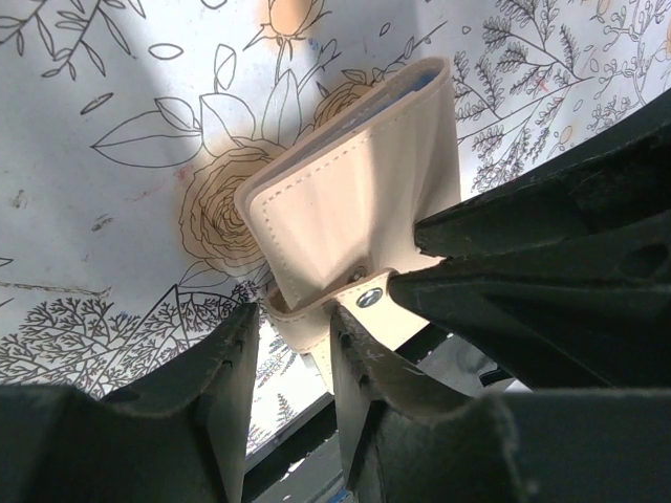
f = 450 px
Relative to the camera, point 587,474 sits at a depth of 3 centimeters.
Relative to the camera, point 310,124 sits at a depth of 13 centimeters.
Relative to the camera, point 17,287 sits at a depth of 10 centimeters.
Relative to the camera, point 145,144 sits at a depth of 10 centimeters.
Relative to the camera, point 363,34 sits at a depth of 13 centimeters.
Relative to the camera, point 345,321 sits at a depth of 12 centimeters.
